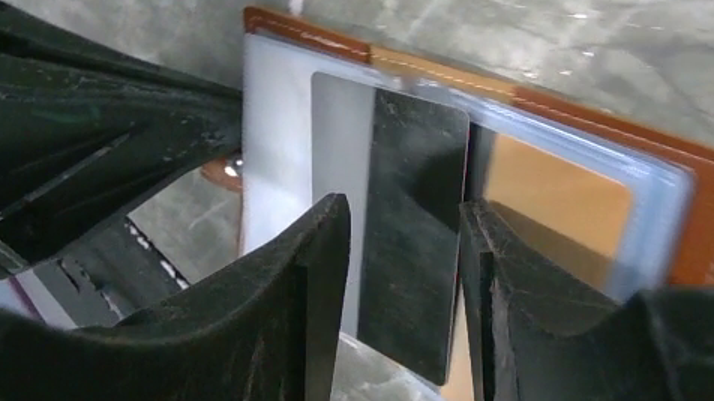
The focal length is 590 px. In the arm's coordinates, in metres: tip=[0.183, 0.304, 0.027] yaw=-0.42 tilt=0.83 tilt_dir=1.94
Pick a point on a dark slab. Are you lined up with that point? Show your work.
Dark slab: pixel (410, 230)
Spot straight below the gripper: (438, 190)
Gap right in the picture ≈ -0.009 m
Gap up in the picture ≈ -0.014 m
Picture right, in the arm's axes = (cos(yaw), sin(yaw)) = (cos(-0.42), sin(-0.42)) = (0.913, -0.408)
Picture up, in the arm's axes = (-sin(yaw), cos(yaw)) = (0.408, 0.913)
Move = gap right × picture right + gap up × picture up = -0.009 × (0.913, -0.408) + (-0.014) × (0.408, 0.913) = (-0.014, -0.009) m
New position = tip + move = (0.183, 0.304) + (-0.014, -0.009) = (0.169, 0.295) m
Distance to move = √((-0.014)² + (-0.009)²) = 0.017 m
Lined up (within 0.02 m)? 0.017 < 0.02, so yes
